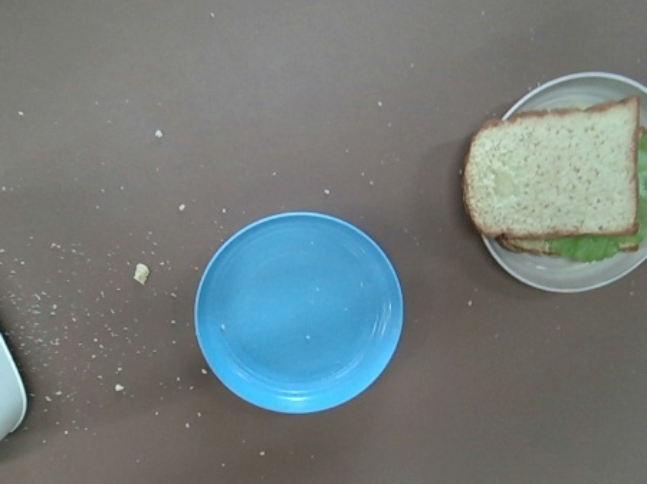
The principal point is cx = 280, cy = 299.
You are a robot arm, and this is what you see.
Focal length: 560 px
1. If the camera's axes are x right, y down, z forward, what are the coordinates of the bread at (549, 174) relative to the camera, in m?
[0.234, -0.109, 0.482]
